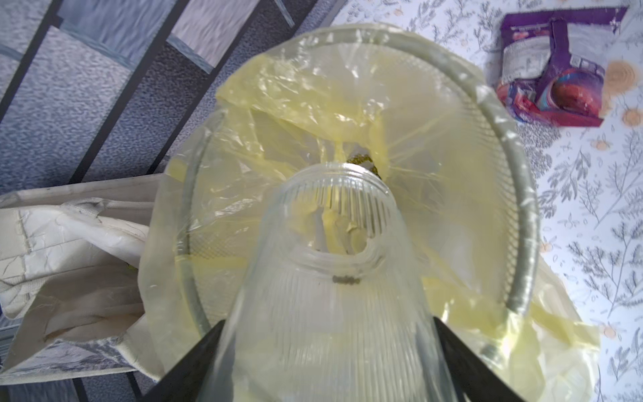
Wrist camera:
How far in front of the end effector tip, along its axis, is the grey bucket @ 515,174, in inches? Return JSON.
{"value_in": 1.7}
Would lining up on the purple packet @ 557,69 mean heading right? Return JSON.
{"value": true}
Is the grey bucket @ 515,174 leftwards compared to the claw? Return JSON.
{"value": false}
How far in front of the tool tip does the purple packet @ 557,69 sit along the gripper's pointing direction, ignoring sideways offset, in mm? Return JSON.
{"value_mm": 267}
